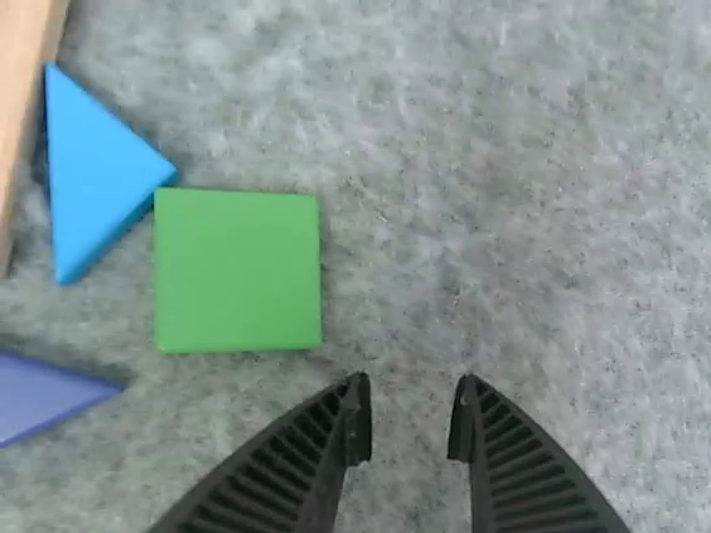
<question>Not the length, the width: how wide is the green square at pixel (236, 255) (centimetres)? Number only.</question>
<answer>3.5</answer>
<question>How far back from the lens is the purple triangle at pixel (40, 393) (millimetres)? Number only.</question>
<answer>117</answer>
